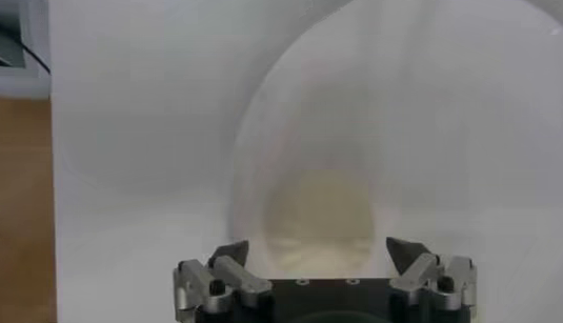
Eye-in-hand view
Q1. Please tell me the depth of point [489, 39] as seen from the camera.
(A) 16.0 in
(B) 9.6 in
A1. B

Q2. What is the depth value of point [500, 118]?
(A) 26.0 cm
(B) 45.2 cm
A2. A

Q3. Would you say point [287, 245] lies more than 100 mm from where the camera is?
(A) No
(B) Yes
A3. B

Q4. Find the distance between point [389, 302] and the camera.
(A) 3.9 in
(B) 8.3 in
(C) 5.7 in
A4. C

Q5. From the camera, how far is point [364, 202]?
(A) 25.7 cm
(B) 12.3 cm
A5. A

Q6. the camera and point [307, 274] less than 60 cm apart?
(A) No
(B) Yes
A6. B

